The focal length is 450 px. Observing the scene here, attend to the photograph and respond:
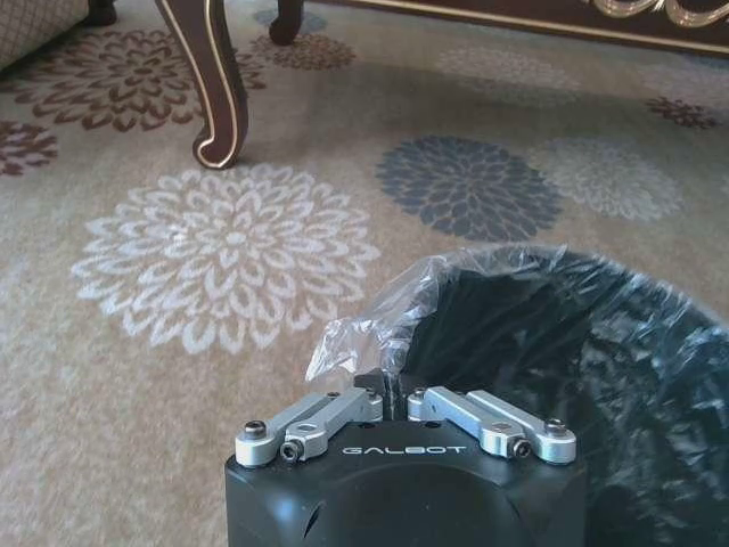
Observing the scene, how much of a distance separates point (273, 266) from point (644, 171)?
0.892m

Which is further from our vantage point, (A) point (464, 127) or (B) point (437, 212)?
(A) point (464, 127)

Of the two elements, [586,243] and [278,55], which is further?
[278,55]

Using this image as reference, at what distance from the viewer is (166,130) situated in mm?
922

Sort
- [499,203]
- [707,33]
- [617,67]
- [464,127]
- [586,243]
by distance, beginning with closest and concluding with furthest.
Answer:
[707,33] → [586,243] → [499,203] → [464,127] → [617,67]

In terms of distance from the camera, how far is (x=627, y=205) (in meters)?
0.925

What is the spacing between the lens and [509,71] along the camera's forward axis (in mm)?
1400

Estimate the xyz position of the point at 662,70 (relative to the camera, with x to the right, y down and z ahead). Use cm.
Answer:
(105.9, -75.2, 159.8)

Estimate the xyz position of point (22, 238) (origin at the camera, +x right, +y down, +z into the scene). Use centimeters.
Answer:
(-51.4, -6.1, 66.4)

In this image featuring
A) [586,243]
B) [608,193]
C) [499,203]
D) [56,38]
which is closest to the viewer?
[586,243]

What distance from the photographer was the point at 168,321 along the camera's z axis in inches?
23.24

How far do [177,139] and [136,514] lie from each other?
0.713 meters

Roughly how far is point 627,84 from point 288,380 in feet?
4.898

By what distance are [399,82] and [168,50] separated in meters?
0.631

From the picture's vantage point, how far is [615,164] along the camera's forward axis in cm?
104.4

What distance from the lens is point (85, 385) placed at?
51.5cm

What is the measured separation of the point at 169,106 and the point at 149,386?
72.1 centimetres

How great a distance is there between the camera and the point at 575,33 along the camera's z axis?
26.38 inches

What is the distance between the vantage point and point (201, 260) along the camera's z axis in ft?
2.218

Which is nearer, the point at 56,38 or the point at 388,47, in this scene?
the point at 56,38

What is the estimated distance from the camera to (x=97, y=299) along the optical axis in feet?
1.979

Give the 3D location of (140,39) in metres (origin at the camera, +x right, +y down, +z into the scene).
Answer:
(-0.627, -0.666, 1.235)

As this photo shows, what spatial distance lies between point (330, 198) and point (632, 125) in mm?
924
